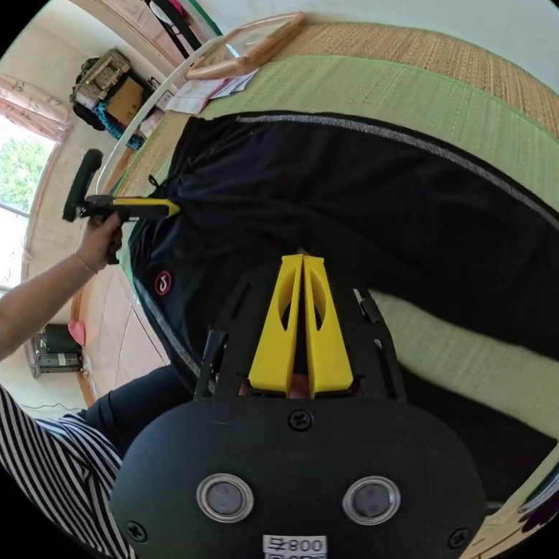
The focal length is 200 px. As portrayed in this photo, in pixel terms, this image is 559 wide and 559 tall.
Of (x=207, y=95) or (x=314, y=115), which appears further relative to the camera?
(x=207, y=95)

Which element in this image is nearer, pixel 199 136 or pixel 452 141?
pixel 452 141

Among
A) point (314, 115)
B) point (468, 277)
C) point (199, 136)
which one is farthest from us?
point (199, 136)

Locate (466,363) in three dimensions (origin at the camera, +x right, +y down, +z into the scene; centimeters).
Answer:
(19.9, 9.7, 15.1)

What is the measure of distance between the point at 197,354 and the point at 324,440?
26.2cm

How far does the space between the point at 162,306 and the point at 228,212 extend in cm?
19.1

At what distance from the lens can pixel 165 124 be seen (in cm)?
52.2

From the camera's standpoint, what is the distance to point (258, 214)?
26.9cm

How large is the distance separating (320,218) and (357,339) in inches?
7.52

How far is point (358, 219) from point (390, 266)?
6.6cm

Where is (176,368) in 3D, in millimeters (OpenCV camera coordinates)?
(-162, 139, 283)

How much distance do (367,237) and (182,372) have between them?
317mm

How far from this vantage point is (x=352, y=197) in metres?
0.224

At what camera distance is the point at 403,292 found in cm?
19.0

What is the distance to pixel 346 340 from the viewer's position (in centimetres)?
7.2

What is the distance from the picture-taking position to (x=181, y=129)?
1.510 feet

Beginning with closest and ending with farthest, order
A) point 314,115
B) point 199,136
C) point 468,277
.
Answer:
point 468,277
point 314,115
point 199,136

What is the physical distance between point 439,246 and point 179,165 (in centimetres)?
48.0

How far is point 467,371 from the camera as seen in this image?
149 mm

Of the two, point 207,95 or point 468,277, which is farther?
point 207,95

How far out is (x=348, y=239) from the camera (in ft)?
0.719

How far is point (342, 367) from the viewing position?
0.212 feet

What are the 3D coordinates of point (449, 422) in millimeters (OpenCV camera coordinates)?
(181, 165, 142)
